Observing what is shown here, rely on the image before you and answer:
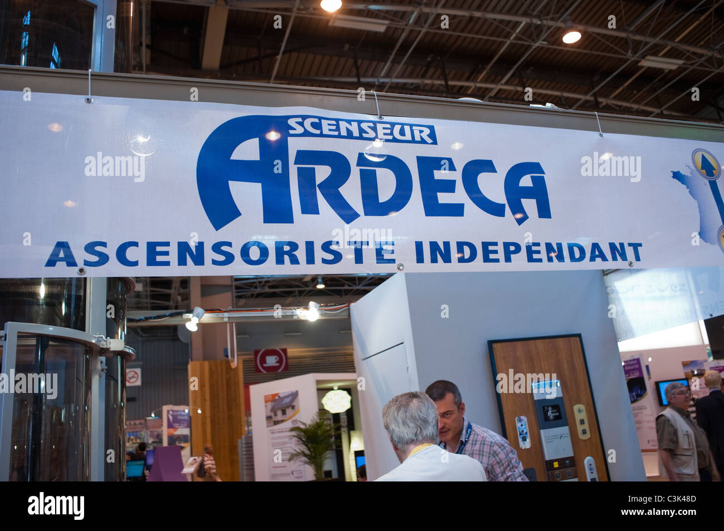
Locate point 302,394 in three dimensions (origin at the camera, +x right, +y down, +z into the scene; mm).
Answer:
(-1035, 2249, 9914)

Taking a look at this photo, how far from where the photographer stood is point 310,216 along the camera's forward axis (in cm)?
216

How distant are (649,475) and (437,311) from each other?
19.0ft

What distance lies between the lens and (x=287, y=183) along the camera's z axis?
2.20m

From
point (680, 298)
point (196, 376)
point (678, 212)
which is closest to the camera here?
point (678, 212)

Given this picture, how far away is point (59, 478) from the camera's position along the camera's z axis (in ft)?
7.95

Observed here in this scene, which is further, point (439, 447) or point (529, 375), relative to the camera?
point (529, 375)

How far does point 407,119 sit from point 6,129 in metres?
1.52

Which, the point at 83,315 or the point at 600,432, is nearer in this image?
the point at 83,315

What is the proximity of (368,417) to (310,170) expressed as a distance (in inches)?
197

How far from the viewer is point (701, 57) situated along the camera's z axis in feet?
34.9

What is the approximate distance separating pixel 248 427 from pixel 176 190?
14.7 metres

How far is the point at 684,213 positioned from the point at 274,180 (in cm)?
192

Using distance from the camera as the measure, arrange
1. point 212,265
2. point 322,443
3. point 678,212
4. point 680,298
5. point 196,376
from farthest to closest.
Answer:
point 196,376 > point 322,443 > point 680,298 > point 678,212 > point 212,265

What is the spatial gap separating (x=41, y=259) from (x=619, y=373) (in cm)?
551

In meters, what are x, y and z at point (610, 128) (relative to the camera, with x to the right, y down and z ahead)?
(1.21, -0.67, 2.77)

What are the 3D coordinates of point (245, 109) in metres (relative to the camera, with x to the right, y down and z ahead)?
(-0.46, -0.62, 2.27)

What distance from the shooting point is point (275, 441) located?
1009 cm

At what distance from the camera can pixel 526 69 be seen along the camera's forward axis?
35.9 ft

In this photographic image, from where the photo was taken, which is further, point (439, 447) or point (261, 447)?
point (261, 447)

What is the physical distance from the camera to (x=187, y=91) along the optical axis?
2.23 m

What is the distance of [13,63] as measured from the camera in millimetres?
2904

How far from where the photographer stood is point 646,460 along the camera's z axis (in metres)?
8.94
